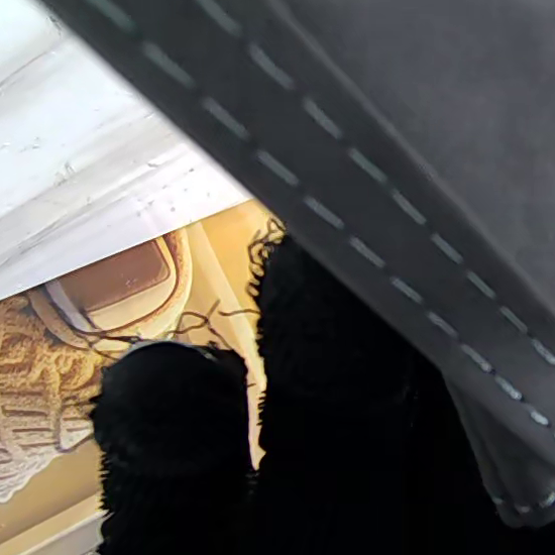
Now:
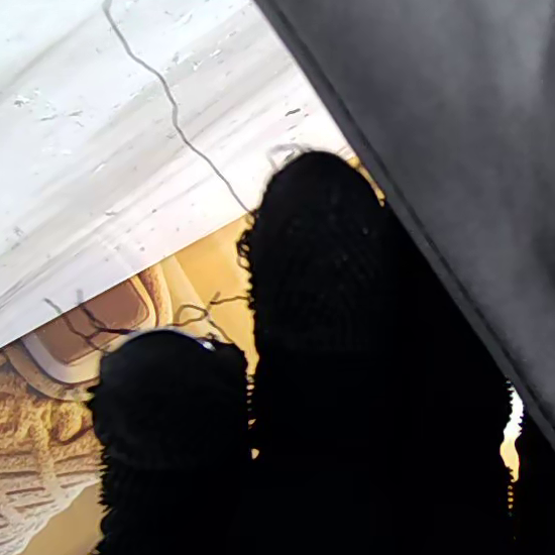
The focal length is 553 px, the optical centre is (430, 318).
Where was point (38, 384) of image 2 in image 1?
[56, 330]
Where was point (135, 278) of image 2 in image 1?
[161, 239]
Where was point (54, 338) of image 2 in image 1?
[77, 287]
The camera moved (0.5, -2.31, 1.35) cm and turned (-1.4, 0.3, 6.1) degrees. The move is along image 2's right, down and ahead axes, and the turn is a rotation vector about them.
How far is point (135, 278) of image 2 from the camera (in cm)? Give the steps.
Match in image 1: (161, 239)
Lens distortion: small
Without the rotation = (161, 239) rotated by (1.4, -0.3, -6.1) degrees = (149, 254)
Disparity in y = 254 - 278 = -24 px
Pixels from centre = 254 - 318 = -64 px
Depth = (focal length * move down - pixels from centre * move ahead) / disparity = (553 * (-2.31) - (-64) * 1.35) / (-24) = (-1277.43 - (-86.4)) / (-24) = -1191.03 / (-24) = 49.6 cm
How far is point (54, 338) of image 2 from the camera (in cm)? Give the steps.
Match in image 1: (77, 287)
Lens distortion: small
Without the rotation = (77, 287) rotated by (1.4, -0.3, -6.1) degrees = (71, 311)
Disparity in y = 311 - 338 = -27 px
Pixels from centre = 311 - 318 = -7 px
Depth = (focal length * move down - pixels from centre * move ahead) / disparity = (553 * (-2.31) - (-7) * 1.35) / (-27) = (-1277.43 - (-9.45)) / (-27) = -1267.98 / (-27) = 47.0 cm
